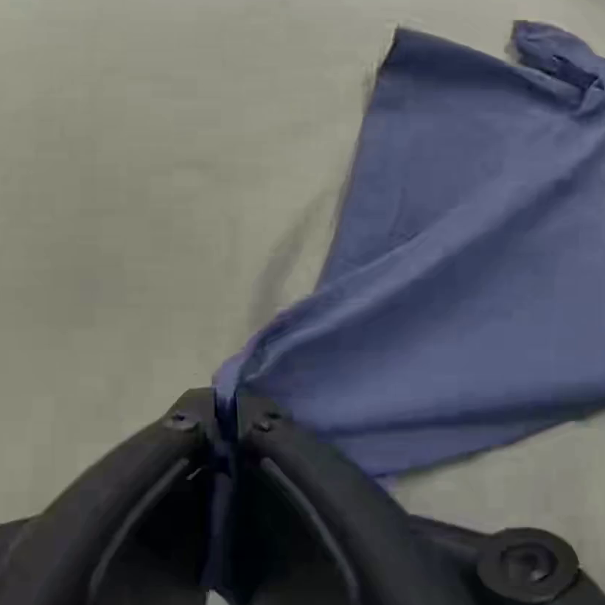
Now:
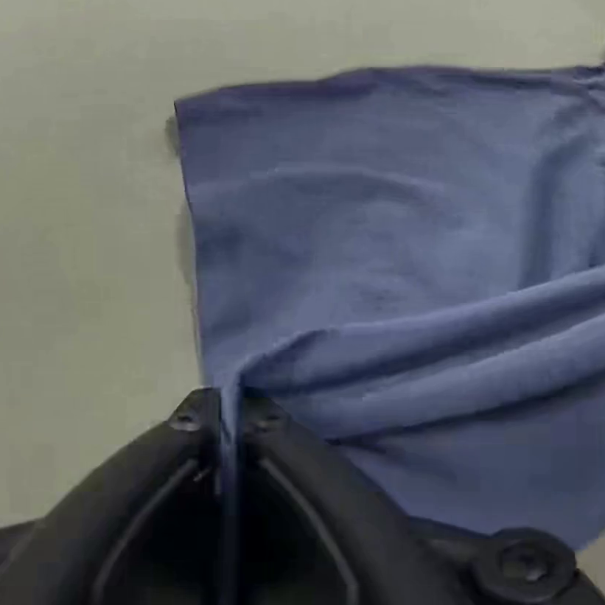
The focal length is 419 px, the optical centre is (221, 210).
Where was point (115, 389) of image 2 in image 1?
[253, 159]
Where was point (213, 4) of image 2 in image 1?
out of view
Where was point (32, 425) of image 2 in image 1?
[182, 183]
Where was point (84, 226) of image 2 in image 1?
[209, 84]
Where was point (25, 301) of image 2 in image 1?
[166, 120]
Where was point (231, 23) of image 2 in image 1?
out of view
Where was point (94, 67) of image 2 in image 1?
[190, 8]
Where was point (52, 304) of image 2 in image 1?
[191, 120]
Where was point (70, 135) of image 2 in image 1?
[182, 41]
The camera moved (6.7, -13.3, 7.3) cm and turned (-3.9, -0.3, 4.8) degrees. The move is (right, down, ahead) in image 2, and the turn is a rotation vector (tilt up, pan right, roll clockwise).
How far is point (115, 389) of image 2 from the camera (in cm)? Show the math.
Same point in image 1: (253, 159)
Lens distortion: too large to triangulate
Depth ≈ 18.0 cm
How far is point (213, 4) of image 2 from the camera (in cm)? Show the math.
Same point in image 1: out of view, so can't triangulate
Depth ≈ 44.1 cm
